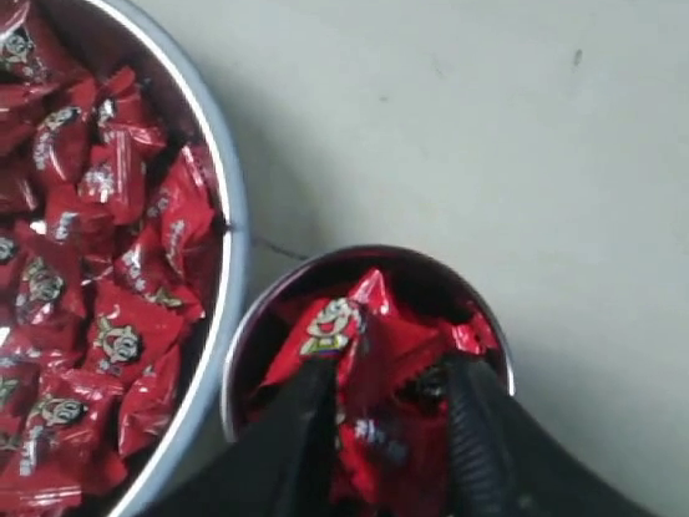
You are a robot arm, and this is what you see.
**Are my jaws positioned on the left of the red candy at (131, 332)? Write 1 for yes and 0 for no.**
0

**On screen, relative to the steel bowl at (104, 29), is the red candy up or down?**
down

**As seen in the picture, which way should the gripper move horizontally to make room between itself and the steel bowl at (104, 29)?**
right

